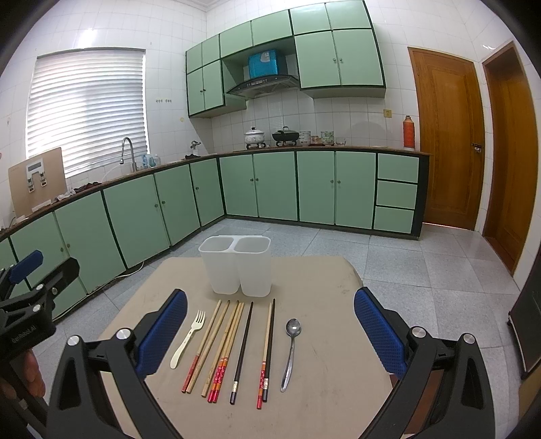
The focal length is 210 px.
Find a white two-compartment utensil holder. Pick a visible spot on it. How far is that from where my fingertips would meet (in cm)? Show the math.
Where the fingertips would meet: pixel (272, 287), depth ≈ 12.9 cm
White two-compartment utensil holder: pixel (235, 261), depth ≈ 42.3 cm
Forward = object depth - fingertip depth = 42.3 - 12.9 = 29.4 cm
Right of the fingertips ≈ -7.3 cm
Down from the fingertips ≈ 2.9 cm
Total distance = √(forward² + right² + down²) = √(29.4² + (-7.3)² + 2.9²) = 30.4 cm
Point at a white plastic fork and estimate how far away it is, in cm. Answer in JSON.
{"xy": [200, 319], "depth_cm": 39.3}
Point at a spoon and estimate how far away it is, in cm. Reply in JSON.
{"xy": [293, 328], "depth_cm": 35.7}
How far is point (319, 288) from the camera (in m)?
0.46
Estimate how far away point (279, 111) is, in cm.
223.6
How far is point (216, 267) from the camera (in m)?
0.44
